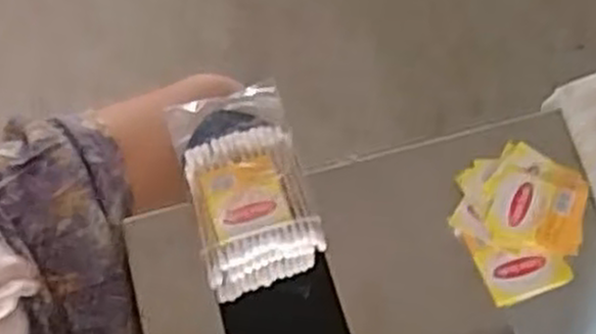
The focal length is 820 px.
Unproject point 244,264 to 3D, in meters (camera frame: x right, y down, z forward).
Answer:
(-0.027, 0.050, 0.420)

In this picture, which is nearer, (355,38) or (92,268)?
(92,268)

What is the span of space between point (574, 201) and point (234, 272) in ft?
0.604

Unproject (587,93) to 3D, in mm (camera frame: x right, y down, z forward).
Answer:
(164, -42, 475)

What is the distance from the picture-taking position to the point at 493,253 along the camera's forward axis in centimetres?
43.2

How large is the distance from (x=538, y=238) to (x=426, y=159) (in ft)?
0.238

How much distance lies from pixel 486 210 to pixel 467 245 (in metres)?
0.022

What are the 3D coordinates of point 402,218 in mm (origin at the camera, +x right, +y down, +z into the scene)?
(56, 28, 444)

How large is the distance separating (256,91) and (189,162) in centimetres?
5.7

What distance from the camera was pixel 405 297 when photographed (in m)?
0.432

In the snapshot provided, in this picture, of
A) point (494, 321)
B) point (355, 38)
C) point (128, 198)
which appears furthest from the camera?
point (355, 38)

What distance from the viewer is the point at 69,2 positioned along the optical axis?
4.194 feet

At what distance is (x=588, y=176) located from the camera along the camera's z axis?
45.0 cm

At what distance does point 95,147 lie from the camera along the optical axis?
0.463 metres

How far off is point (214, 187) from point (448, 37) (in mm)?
804

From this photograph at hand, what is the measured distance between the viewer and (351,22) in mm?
1188

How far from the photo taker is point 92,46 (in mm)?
1247

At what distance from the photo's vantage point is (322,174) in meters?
0.456

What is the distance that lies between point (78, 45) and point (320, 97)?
38.5 centimetres

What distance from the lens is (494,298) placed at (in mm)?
420

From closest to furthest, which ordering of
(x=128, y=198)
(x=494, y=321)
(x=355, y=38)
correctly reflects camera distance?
(x=494, y=321) → (x=128, y=198) → (x=355, y=38)

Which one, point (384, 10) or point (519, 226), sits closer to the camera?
point (519, 226)

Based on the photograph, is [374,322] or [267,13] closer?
[374,322]
